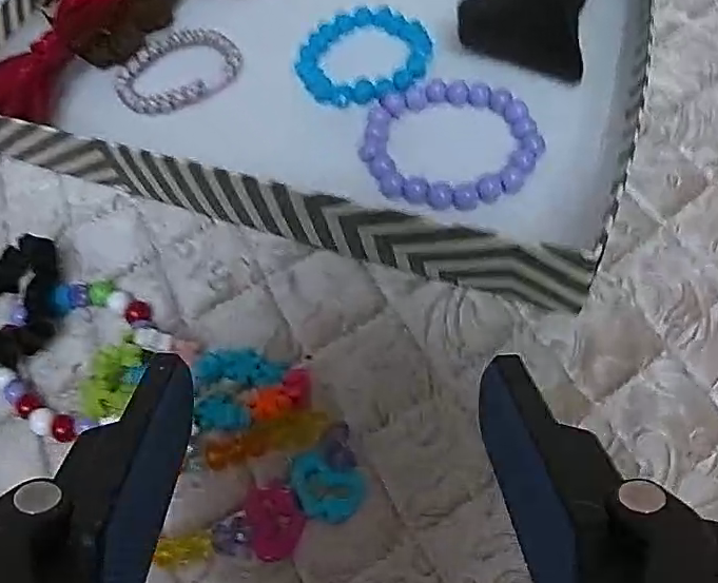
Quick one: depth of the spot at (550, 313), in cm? 20.6cm
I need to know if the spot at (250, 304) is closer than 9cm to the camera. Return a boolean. false
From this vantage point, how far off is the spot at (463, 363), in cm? 20.2cm
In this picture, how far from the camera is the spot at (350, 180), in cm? 24.3cm
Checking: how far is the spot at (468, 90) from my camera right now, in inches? 9.9in
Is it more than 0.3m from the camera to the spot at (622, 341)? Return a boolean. false
